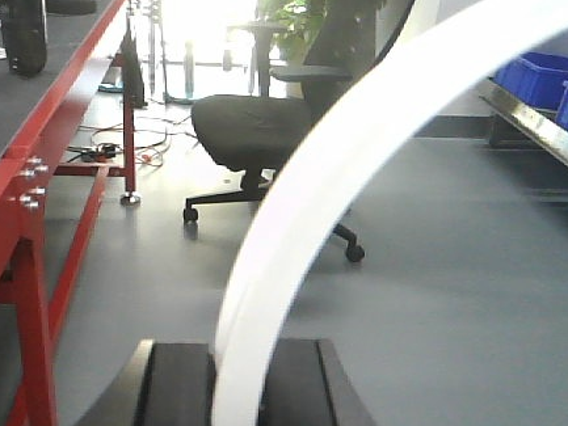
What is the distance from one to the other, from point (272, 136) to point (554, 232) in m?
1.15

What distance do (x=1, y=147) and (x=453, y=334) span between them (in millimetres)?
1393

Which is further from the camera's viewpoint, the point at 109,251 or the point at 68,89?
the point at 109,251

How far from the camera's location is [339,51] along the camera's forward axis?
6.806 feet

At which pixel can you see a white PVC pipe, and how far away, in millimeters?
(295, 209), 88 millimeters

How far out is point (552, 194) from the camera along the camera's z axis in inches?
107.89

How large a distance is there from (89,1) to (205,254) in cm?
86.0

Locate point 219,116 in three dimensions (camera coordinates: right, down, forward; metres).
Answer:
(-0.211, -0.321, 2.118)

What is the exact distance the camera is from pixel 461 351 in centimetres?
183.1

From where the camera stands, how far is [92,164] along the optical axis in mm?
2311

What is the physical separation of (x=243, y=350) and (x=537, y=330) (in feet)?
6.62

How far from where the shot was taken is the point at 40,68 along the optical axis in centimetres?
121.0

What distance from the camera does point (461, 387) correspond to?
171.1 cm

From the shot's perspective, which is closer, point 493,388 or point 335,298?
point 493,388

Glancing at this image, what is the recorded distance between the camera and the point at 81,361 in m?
1.64

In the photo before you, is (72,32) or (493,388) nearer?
(72,32)

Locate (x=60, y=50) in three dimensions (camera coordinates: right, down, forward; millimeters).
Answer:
(-489, -359, 1382)

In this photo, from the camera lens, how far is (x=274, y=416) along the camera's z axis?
0.09 metres
